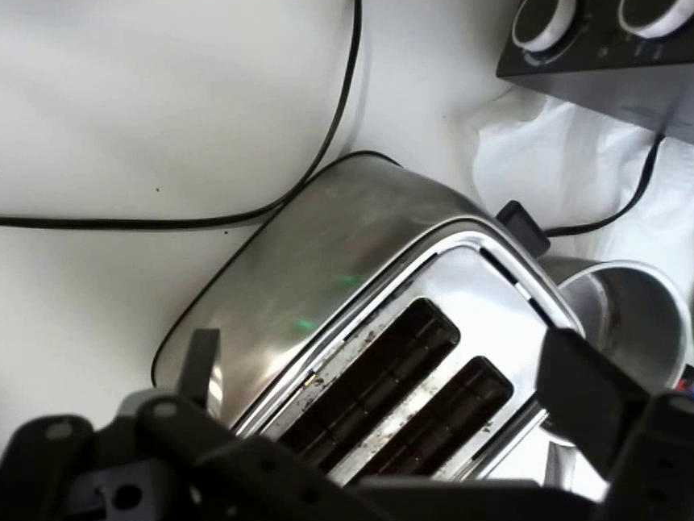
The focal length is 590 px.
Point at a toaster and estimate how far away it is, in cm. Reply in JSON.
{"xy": [383, 304], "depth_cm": 30.0}
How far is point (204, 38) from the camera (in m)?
0.420
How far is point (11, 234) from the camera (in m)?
0.432
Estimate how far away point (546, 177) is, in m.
0.491
